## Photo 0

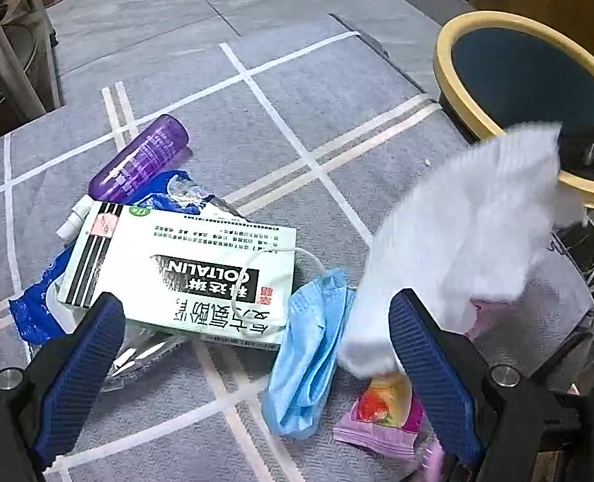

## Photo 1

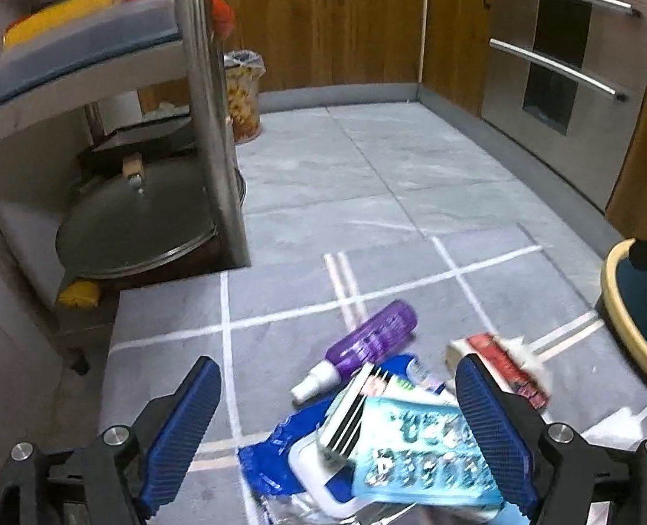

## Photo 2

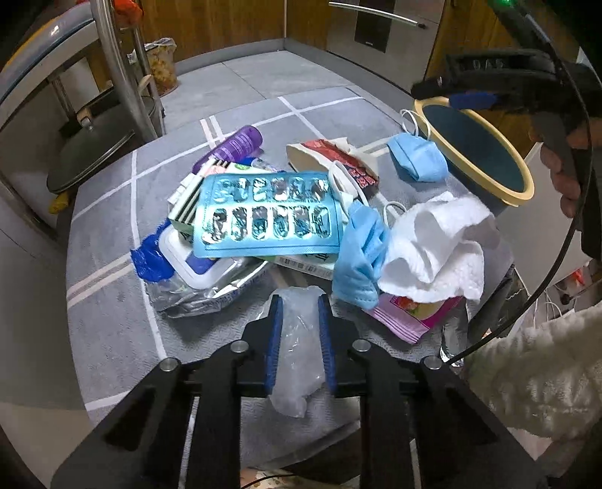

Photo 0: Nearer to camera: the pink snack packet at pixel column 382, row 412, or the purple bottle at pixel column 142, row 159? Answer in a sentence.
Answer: Depth-wise, of the pink snack packet at pixel column 382, row 412 and the purple bottle at pixel column 142, row 159, the nearer is the pink snack packet.
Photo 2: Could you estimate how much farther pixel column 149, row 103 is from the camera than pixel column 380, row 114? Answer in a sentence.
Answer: Pixel column 149, row 103 sits deeper in the scene than pixel column 380, row 114, by 6.6 cm.
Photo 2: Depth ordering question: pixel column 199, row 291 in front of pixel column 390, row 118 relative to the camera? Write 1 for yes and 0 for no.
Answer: 1
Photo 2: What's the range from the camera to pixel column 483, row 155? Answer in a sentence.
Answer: The depth of pixel column 483, row 155 is 35.0 cm.
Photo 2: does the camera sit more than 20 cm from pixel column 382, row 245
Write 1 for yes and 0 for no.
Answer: 0
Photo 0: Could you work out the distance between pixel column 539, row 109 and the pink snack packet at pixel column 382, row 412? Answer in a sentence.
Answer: The real-world distance between pixel column 539, row 109 and the pink snack packet at pixel column 382, row 412 is approximately 46.0 cm.
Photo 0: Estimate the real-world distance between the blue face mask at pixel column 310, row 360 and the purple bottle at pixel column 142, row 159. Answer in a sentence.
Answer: The 3D distance between the blue face mask at pixel column 310, row 360 and the purple bottle at pixel column 142, row 159 comes to 18.7 cm.
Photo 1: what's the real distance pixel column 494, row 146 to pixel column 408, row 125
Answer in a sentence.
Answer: The real-world distance between pixel column 494, row 146 and pixel column 408, row 125 is approximately 36.2 cm.
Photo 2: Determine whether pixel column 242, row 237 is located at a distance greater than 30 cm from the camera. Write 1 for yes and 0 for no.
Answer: 0
